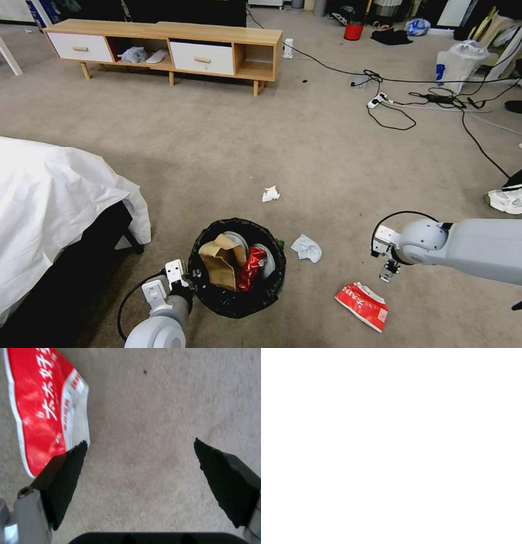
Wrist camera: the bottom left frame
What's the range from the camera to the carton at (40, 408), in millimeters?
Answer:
197 mm
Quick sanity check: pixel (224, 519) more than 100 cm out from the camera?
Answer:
no
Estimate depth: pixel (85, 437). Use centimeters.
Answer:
24 cm
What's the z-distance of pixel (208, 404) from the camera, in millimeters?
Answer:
308 mm
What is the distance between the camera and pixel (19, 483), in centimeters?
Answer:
24 cm
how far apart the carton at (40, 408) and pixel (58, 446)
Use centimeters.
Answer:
5 cm
